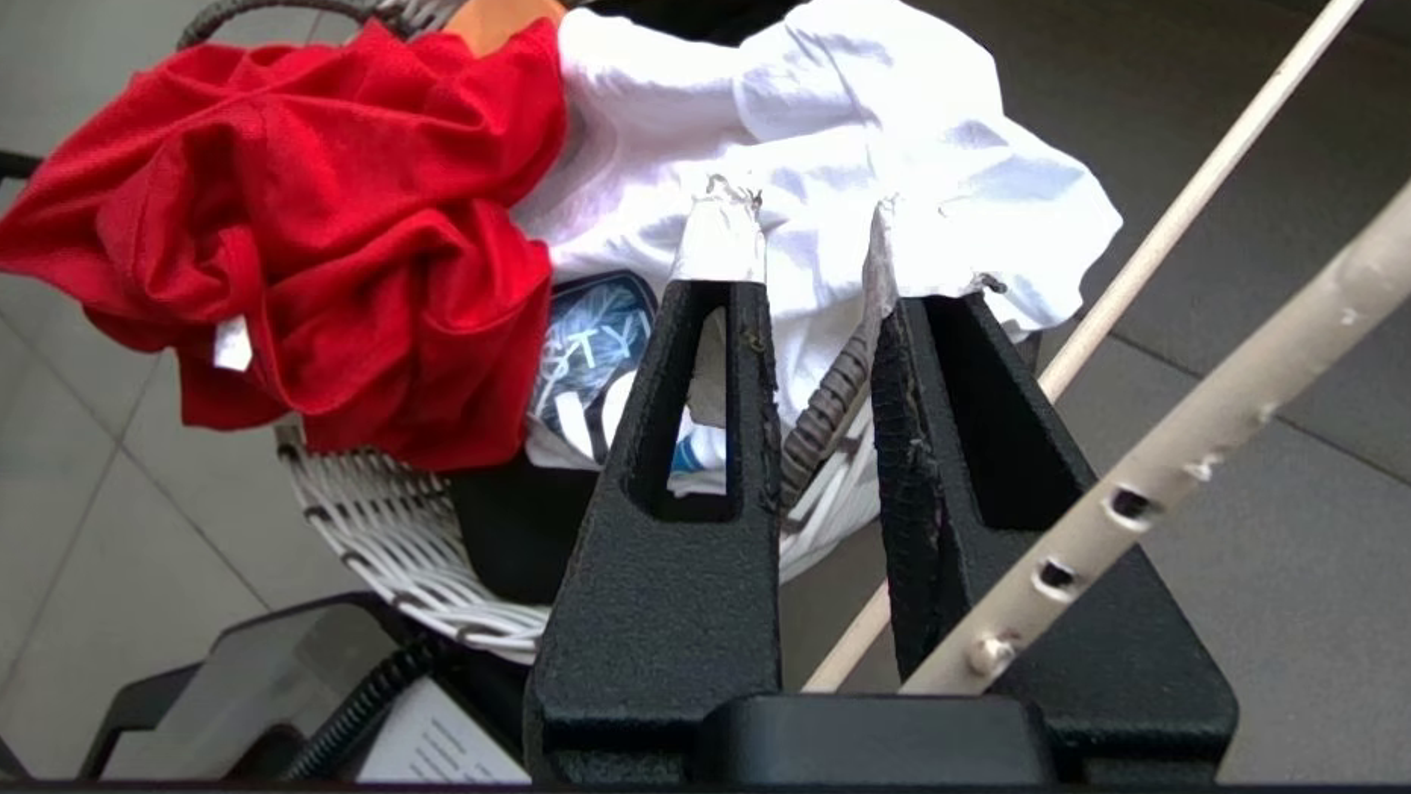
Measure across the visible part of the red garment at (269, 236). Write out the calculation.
Actual size ≈ 16.9 cm
Edge pixels: (253, 425), (287, 47)
Apparent size = sqrt((287 - 253)^2 + (425 - 47)^2) = 380 px
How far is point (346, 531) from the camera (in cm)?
48.7
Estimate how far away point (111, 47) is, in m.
1.206
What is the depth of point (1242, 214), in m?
0.620
